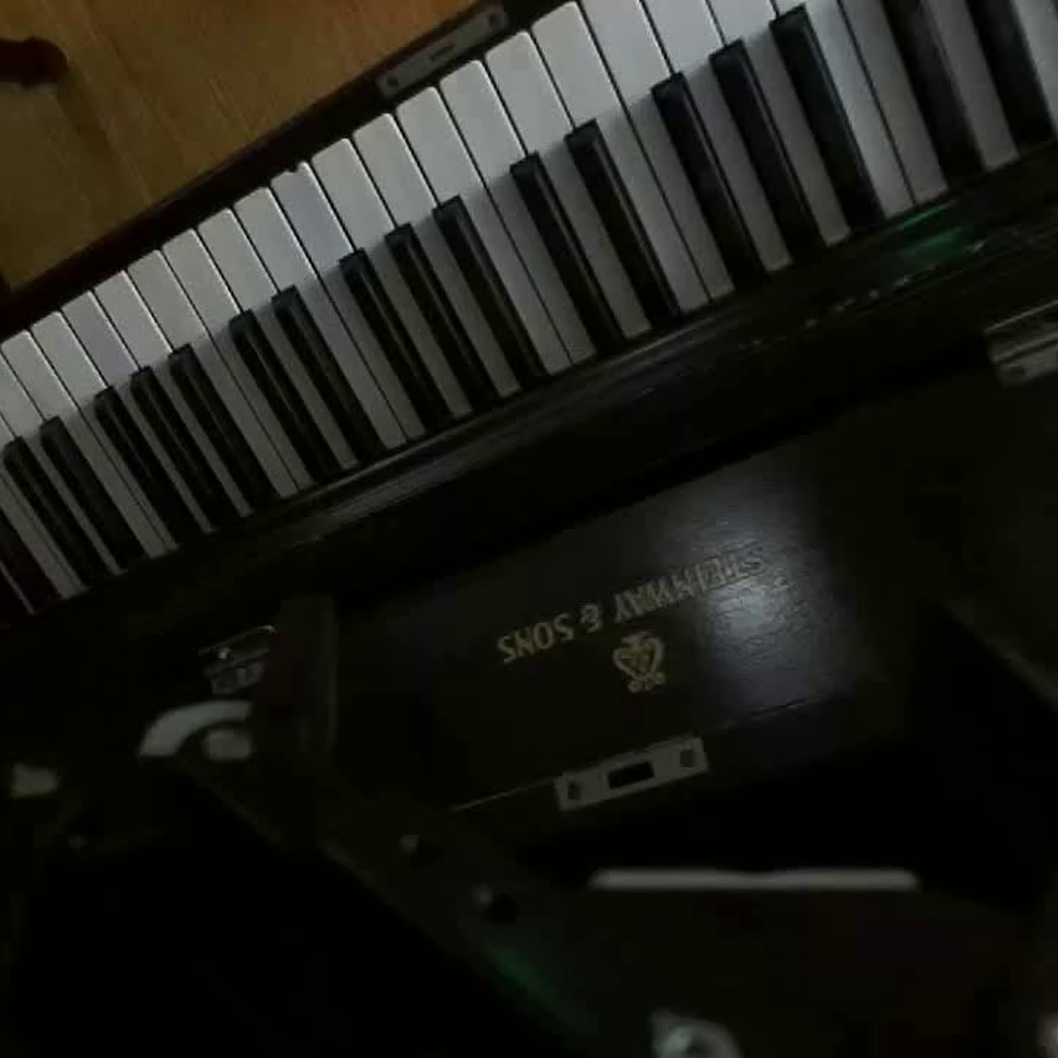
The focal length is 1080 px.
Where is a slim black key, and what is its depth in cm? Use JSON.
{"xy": [360, 274], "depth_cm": 53.5}
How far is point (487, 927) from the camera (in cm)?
8.3
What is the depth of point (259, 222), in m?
0.54
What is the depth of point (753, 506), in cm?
41.5
